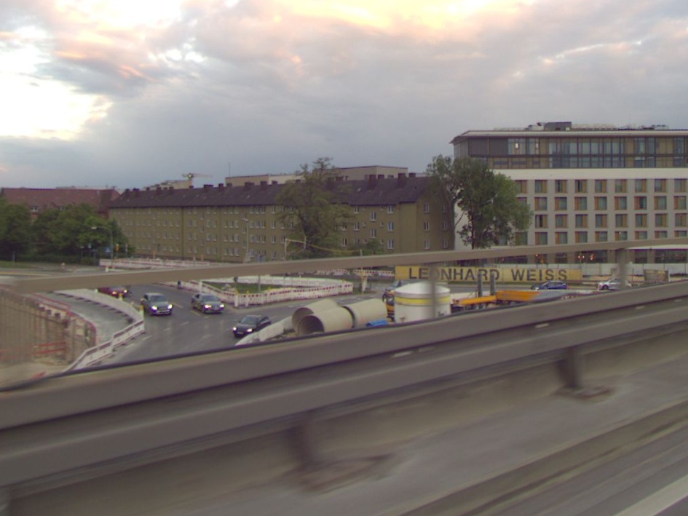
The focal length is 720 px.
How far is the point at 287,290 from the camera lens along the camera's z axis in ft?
242

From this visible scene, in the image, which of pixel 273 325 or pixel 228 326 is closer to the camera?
pixel 273 325

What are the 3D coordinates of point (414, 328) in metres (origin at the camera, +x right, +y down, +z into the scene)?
(2.89, 2.78, 30.48)

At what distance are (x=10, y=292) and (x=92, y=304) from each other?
9.73 m

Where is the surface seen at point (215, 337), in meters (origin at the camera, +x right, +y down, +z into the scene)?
(-9.72, 5.72, 54.86)

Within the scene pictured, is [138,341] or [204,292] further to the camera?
[204,292]

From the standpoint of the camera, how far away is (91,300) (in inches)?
2816

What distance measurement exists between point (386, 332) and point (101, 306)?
93.0 ft

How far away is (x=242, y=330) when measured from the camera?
5496 cm

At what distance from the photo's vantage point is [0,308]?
244 feet

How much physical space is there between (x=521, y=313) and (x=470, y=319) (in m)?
6.70

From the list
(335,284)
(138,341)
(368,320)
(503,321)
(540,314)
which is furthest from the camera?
(335,284)

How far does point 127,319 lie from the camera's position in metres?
60.6

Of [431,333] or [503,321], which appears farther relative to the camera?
[503,321]

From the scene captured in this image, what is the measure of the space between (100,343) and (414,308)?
97.5 feet

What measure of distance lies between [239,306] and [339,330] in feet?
61.9

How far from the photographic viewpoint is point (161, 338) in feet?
176

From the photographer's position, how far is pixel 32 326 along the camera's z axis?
67149 millimetres

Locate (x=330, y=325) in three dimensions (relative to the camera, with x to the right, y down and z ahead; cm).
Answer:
(-100, 466, 5271)

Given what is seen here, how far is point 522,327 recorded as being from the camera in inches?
2362

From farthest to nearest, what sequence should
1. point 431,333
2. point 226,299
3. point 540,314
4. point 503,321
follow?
point 226,299
point 540,314
point 503,321
point 431,333

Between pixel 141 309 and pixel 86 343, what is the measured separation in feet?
20.9

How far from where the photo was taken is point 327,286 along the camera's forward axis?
78135 millimetres
